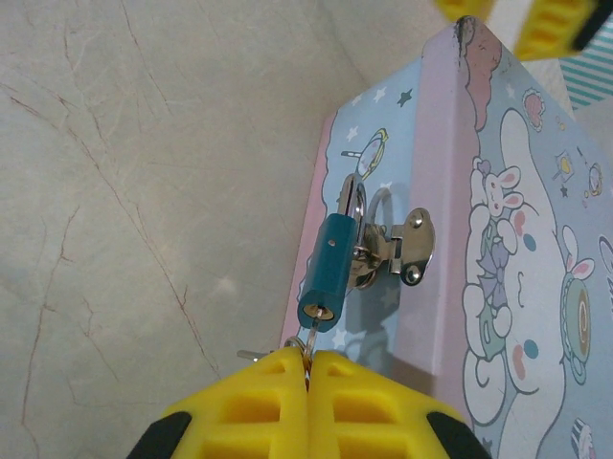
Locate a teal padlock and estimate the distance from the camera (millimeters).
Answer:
(329,271), 89 millimeters

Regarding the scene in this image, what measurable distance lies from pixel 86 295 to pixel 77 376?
0.023 meters

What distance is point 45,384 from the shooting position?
10.4 centimetres

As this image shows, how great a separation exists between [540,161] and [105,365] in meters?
0.164

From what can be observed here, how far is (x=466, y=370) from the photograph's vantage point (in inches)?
3.67

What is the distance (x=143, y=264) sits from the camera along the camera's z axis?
0.406 feet

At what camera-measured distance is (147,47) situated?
0.138 meters

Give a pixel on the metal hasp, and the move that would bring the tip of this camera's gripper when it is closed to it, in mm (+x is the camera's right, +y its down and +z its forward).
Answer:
(407, 247), offset (28, -30, 13)

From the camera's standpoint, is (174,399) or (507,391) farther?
(174,399)

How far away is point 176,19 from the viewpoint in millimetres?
146

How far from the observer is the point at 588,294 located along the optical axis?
142 millimetres

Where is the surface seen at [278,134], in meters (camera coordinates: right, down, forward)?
(-0.010, -0.042, 0.165)

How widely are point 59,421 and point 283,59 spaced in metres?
0.162

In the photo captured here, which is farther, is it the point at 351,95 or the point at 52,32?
the point at 351,95

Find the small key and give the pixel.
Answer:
(310, 337)

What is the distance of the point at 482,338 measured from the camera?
9.9 centimetres

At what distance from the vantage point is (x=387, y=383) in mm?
73

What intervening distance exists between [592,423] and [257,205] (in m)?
0.140

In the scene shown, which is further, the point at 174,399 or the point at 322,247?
the point at 174,399

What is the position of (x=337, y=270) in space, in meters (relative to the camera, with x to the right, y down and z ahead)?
(0.008, 0.009, 0.089)

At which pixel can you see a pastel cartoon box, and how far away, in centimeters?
(517,249), 11.8 centimeters
